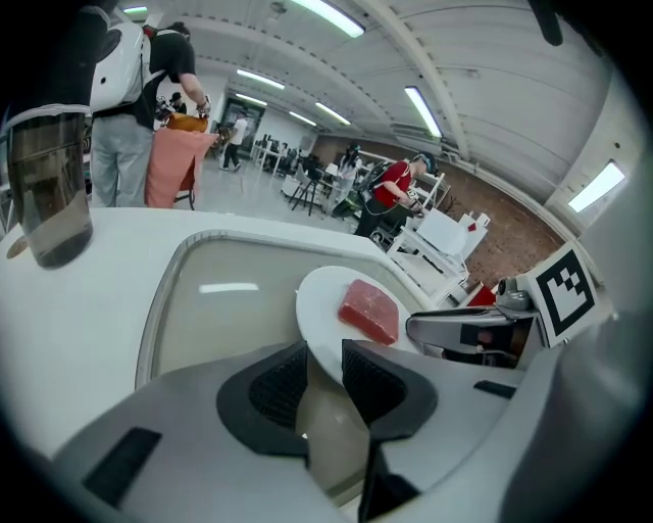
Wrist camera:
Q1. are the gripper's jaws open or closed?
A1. slightly open

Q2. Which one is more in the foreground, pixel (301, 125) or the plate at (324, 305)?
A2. the plate at (324, 305)

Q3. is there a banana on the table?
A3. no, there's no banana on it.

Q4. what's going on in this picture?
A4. a gripper with black fingers is over a white plate holding a reddish piece of meat on a table, with people working in a big bright room behind it.

